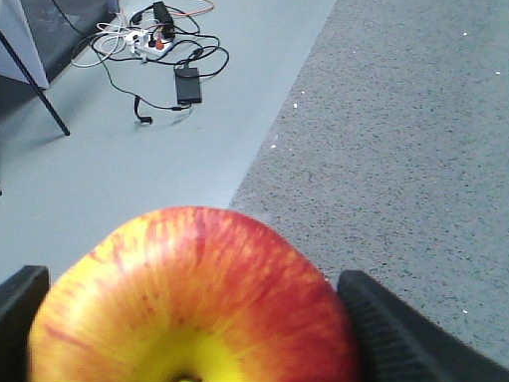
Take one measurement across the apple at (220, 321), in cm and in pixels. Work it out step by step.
True span ≈ 6.2 cm
Opposite edges: (34, 321), (348, 321)
Span in the image = 348 - 34 = 314 px
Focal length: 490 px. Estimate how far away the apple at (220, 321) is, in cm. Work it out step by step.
Depth = focal length · true span / span in the image = 490 · 6.2 / 314 = 9.7 cm
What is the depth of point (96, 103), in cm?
204.4
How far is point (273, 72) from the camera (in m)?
2.117
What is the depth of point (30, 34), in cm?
192.3
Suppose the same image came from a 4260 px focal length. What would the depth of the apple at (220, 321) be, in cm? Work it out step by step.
Depth = focal length · true span / span in the image = 4260 · 6.2 / 314 = 84.1 cm
